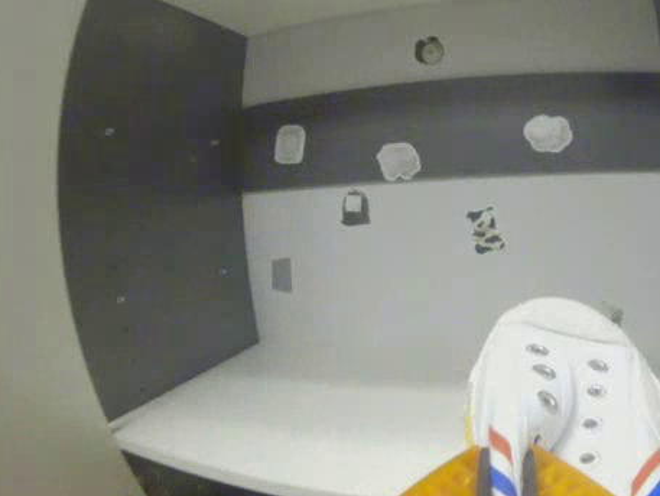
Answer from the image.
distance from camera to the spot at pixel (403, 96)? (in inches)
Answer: It's 19.2 in away.
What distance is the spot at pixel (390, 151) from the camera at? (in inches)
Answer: Maybe 19.7 in.
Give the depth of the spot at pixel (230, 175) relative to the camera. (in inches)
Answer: 22.1 in.
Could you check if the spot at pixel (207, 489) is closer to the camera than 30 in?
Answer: yep
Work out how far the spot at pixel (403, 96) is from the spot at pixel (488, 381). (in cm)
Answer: Approximately 41.5 cm.
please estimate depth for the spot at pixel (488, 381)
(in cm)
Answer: I'd say 15.3 cm.
